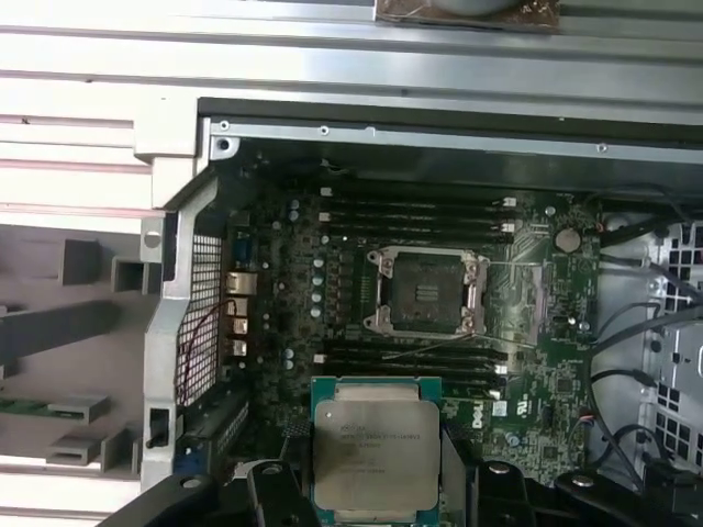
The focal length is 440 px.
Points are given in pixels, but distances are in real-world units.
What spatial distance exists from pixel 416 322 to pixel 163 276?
0.687 feet

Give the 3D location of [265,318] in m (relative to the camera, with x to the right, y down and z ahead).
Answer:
(-0.071, 0.042, 0.369)

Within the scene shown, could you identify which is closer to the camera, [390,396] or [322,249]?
[390,396]

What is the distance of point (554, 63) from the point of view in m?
0.385

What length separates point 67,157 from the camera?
389mm

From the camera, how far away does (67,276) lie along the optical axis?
13.81 inches

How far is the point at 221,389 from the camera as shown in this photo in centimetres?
34.1

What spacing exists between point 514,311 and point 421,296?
0.264 feet

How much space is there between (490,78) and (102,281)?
0.390 m

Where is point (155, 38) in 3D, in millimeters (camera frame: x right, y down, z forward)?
(-174, -207, 385)

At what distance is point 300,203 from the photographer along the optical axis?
1.211ft

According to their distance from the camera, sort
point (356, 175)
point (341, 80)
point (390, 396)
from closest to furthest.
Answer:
1. point (390, 396)
2. point (356, 175)
3. point (341, 80)

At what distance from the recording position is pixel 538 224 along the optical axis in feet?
1.201

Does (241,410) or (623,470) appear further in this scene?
(623,470)

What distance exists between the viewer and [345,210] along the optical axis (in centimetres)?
36.6

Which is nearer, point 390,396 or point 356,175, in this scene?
point 390,396

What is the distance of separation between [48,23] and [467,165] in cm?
39.1

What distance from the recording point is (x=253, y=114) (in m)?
0.217

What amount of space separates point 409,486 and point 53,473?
40.1 centimetres

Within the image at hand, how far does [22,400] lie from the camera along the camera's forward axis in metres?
0.385

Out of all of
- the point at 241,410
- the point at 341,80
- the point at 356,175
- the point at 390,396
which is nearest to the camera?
the point at 390,396

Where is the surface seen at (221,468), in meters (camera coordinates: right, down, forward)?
(-0.085, 0.132, 0.287)

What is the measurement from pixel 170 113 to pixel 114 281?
184mm
